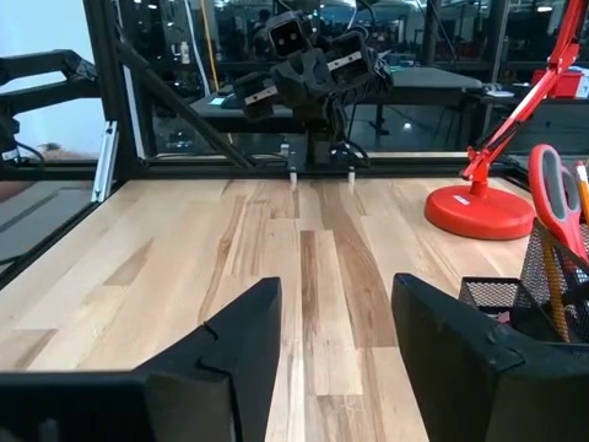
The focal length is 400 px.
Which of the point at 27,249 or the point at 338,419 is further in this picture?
the point at 27,249

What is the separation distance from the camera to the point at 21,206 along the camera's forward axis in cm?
62.8

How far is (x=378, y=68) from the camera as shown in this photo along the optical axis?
1.920 feet

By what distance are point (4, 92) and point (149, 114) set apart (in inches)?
9.99

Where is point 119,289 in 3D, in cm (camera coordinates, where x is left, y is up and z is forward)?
(18.2, -7.1, 41.8)

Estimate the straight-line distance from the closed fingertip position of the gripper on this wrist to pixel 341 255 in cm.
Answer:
37.1

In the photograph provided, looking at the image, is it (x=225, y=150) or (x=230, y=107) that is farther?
(x=230, y=107)

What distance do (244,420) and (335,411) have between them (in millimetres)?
234

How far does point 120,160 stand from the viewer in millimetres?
711

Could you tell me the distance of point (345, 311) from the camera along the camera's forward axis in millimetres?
379

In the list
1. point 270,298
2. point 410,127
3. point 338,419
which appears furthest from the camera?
point 410,127

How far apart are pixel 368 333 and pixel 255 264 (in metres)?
0.16

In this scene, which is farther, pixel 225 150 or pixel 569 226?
pixel 225 150

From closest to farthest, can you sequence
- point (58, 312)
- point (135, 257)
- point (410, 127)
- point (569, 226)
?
1. point (569, 226)
2. point (58, 312)
3. point (135, 257)
4. point (410, 127)

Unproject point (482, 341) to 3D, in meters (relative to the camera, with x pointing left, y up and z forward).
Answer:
(-0.032, -0.020, 0.066)

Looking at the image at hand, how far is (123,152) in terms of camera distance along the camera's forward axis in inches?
27.92

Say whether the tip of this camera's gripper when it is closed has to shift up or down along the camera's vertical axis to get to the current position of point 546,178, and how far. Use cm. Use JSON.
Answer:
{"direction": "up", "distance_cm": 5.3}

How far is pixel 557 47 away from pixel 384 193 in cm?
32.9

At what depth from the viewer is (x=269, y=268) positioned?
45.4 cm

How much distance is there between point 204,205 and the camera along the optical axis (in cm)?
62.2

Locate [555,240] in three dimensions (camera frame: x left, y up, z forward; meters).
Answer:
(-0.200, -0.015, 0.298)

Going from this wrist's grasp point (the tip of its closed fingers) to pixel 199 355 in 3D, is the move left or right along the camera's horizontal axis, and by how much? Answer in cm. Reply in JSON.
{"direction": "left", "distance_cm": 2.8}

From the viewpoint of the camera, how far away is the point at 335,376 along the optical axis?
30.6 centimetres

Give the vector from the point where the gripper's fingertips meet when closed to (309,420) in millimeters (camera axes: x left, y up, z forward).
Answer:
(3, -118, 162)

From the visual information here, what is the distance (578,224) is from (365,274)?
0.672 feet

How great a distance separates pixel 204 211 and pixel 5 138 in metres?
0.43

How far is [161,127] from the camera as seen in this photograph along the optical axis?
30.23 inches
